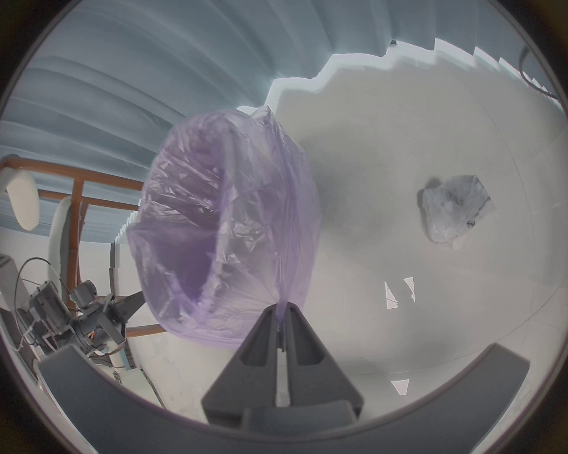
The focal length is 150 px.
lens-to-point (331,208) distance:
294 mm.
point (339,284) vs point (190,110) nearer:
Point (339,284).
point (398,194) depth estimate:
236 mm.
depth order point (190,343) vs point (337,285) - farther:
Point (190,343).
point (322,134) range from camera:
319 mm.
